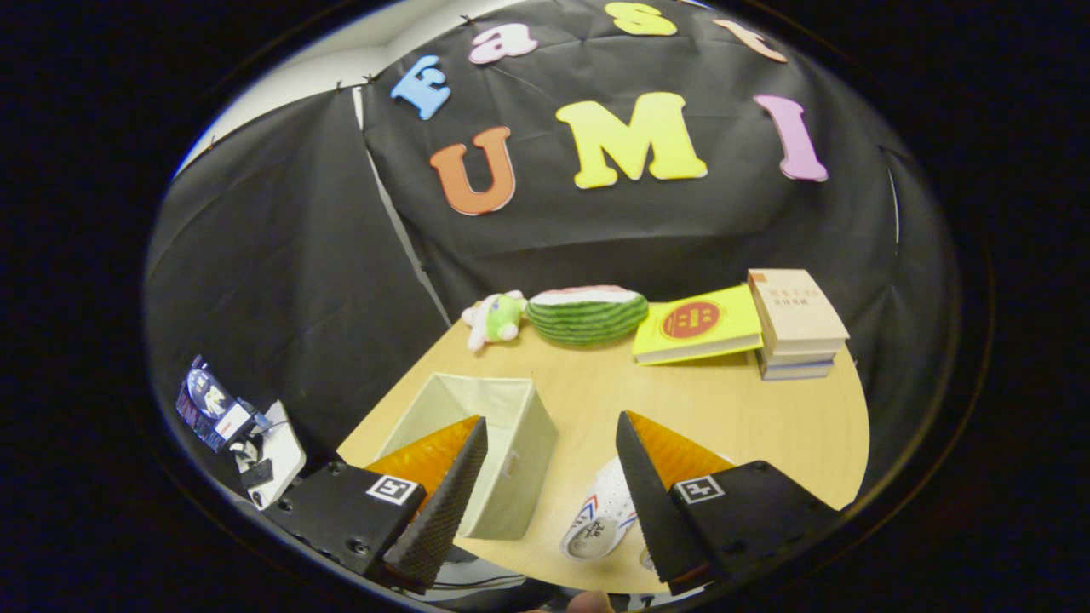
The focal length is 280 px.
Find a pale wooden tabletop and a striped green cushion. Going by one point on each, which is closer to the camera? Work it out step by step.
Pale wooden tabletop: pixel (766, 417), depth ≈ 35.5 cm
Striped green cushion: pixel (588, 315), depth ≈ 59.3 cm
Compare the depths: 35.5 < 59.3
Answer: pale wooden tabletop
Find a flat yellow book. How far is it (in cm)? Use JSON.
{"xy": [698, 323], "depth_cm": 51.1}
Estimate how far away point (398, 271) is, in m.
1.076
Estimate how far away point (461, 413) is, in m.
0.484
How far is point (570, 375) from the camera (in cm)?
60.5
